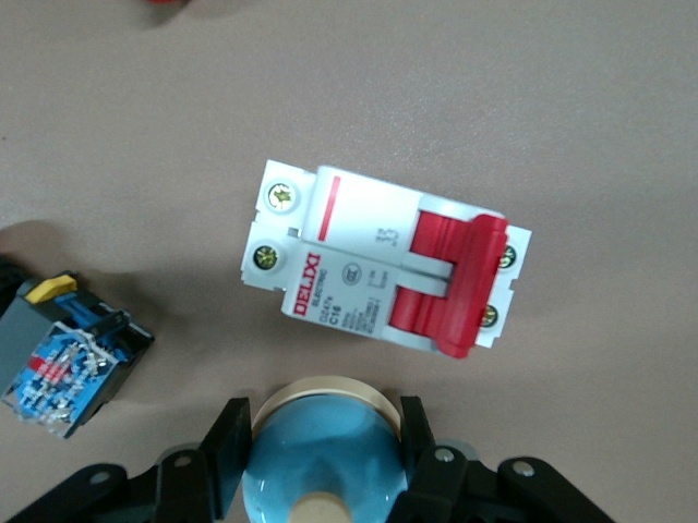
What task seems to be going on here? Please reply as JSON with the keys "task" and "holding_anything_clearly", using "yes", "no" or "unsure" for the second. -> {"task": "the gripper seems to be positioned over a surface to pick up or sort electrical components", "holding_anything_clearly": "unsure"}
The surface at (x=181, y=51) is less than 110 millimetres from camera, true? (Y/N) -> N
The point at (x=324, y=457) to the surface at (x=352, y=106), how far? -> 121 millimetres
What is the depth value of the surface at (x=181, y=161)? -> 156 millimetres
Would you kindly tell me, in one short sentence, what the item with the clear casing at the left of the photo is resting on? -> It is resting on a plain greyish-beige surface.
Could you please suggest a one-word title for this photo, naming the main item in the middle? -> Breaker
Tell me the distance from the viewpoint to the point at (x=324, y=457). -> 133 millimetres
